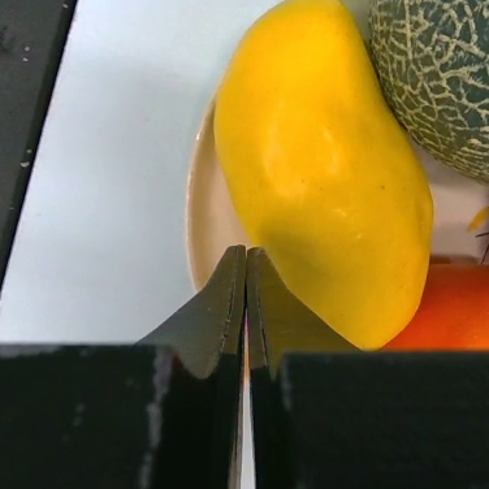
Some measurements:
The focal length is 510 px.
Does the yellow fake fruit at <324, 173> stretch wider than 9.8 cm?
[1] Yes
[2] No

[2] No

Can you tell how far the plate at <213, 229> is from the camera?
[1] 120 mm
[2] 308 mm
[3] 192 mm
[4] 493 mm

[3] 192 mm

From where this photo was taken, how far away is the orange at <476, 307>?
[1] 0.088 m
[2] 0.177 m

[2] 0.177 m

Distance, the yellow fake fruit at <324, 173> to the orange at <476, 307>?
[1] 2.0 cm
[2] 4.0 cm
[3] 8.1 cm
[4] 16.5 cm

[3] 8.1 cm

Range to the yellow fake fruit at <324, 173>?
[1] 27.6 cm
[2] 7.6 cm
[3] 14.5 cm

[3] 14.5 cm

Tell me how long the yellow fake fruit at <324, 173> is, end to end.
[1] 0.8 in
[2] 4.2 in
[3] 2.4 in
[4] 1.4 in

[2] 4.2 in

